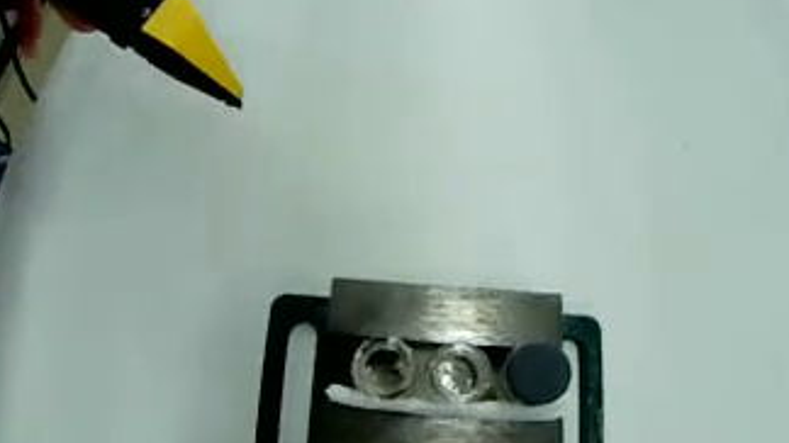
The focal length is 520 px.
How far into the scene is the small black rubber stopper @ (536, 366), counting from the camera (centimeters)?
Close to 14.1 cm.
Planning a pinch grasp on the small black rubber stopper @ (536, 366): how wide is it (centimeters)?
1.8 cm wide.
